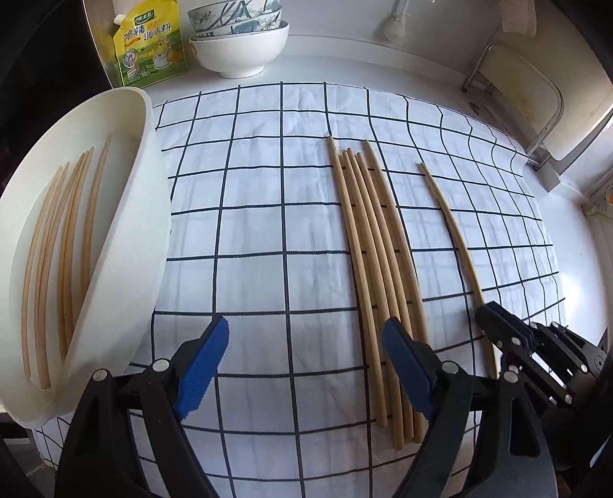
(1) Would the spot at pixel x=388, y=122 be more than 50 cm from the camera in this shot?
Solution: no
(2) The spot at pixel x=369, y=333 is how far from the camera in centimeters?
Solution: 13.8 cm
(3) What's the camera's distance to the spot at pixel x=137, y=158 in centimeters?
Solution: 8.2 cm
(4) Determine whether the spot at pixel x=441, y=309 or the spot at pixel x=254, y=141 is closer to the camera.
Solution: the spot at pixel x=441, y=309
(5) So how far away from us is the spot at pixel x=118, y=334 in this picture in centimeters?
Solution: 8.2 cm
